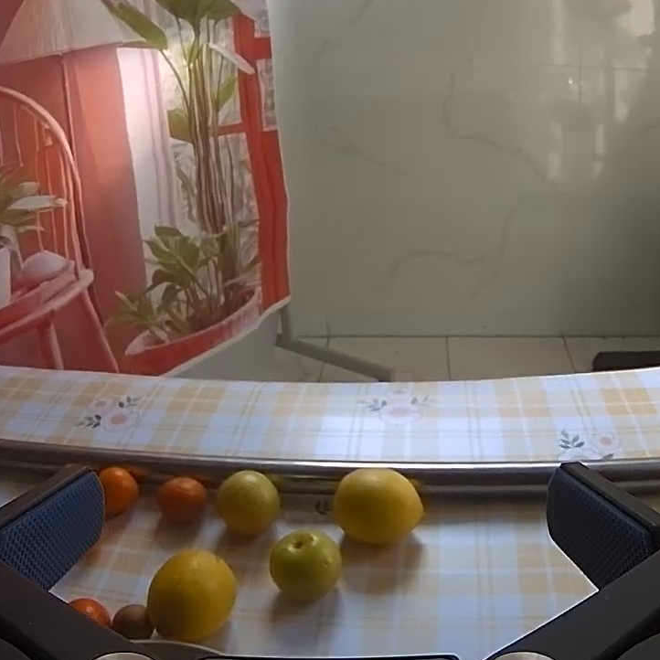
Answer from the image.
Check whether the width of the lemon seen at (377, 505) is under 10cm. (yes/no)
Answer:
yes
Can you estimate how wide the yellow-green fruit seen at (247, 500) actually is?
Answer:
roughly 4.8cm
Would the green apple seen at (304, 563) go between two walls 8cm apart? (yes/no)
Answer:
yes
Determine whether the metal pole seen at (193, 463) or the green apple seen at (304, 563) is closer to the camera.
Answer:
the green apple
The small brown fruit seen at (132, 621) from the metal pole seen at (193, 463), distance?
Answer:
roughly 15.7cm
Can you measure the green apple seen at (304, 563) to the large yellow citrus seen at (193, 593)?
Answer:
roughly 7.4cm
